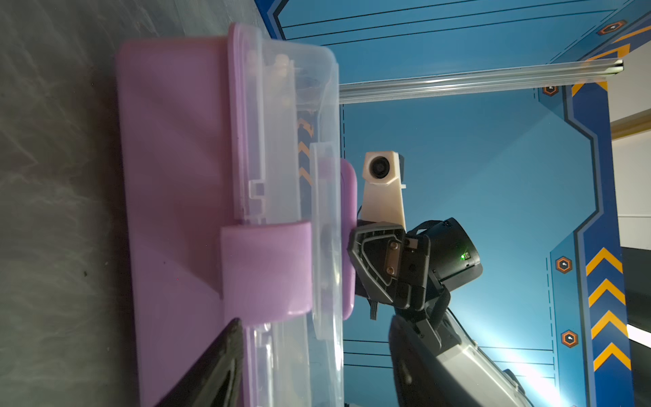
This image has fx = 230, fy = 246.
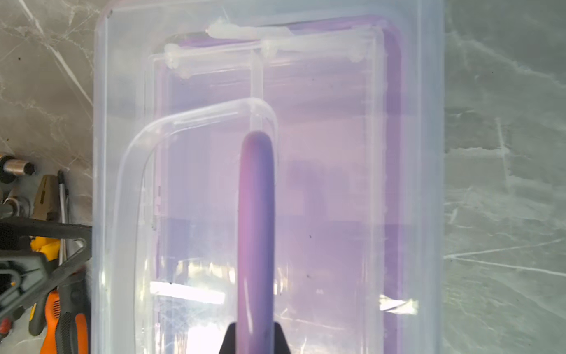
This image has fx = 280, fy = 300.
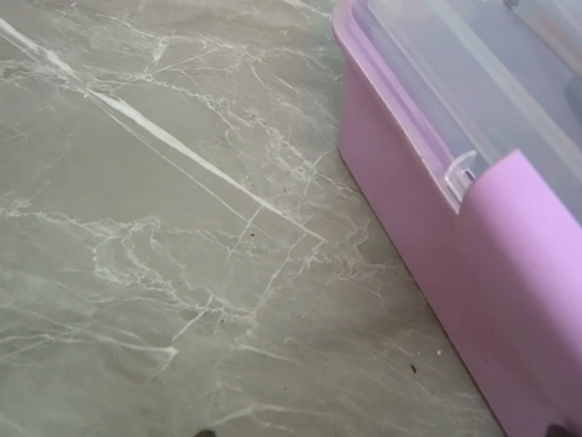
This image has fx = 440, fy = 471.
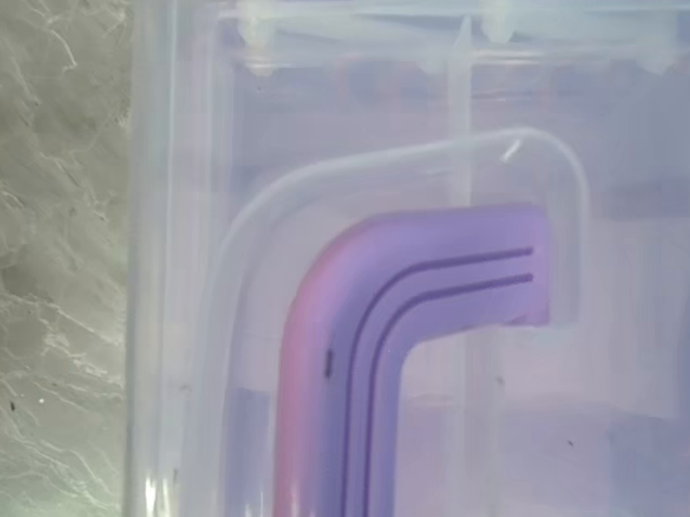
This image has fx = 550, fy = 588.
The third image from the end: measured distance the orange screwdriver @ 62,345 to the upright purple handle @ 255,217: 310 mm
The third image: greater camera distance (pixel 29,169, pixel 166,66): pixel 166,66
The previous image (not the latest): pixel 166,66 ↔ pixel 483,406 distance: 215 mm
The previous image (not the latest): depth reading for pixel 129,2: 272 mm
